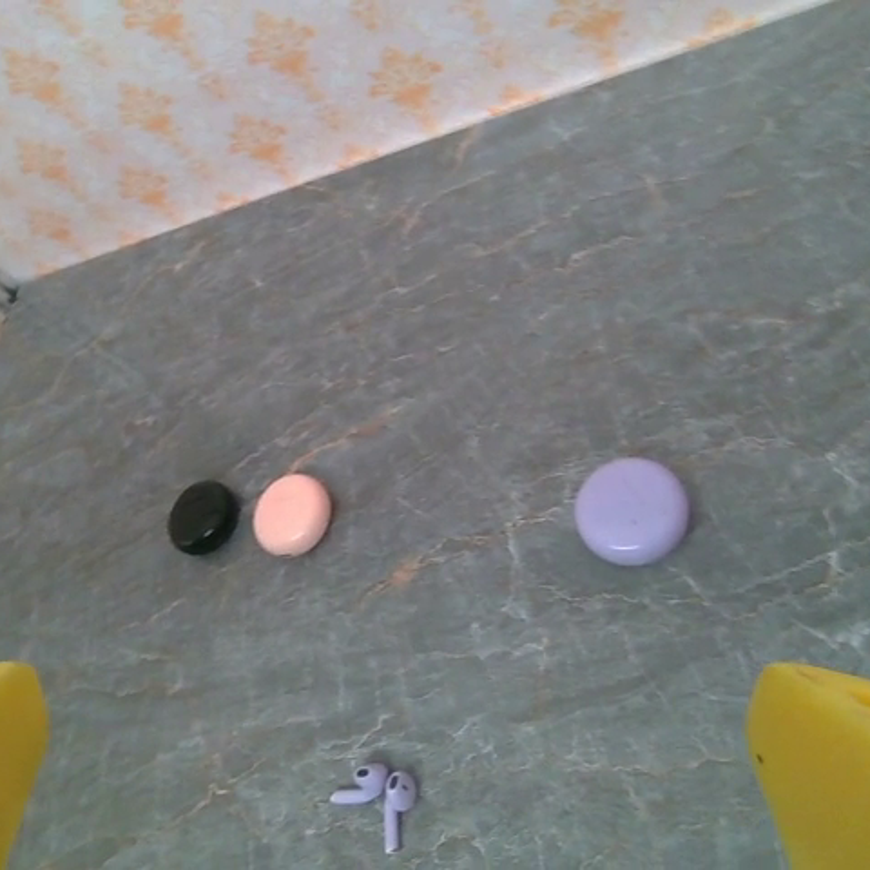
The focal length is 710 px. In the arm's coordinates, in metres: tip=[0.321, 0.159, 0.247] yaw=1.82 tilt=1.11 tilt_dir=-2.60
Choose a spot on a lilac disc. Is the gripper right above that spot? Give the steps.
Lilac disc: at (633, 502)
Going straight down, the gripper lands at: (705, 817)
Gap right in the image ≈ 0.001 m
Gap up in the image ≈ 0.121 m
Image right, in the arm's axes = (cos(yaw), sin(yaw)) = (cos(1.82), sin(1.82)) = (-0.247, 0.969)
Image up, in the arm's axes = (-sin(yaw), cos(yaw)) = (-0.969, -0.247)
Move = gap right × image right + gap up × image up = 0.001 × (-0.247, 0.969) + 0.121 × (-0.969, -0.247) = (-0.117, -0.029) m
Goal = tip + move = (0.321, 0.159) + (-0.117, -0.029) = (0.204, 0.130) m
Length of the move = √((-0.117)² + (-0.029)²) = 0.121 m
Lined up (within 0.02 m)? 0.121 ≥ 0.02, so no
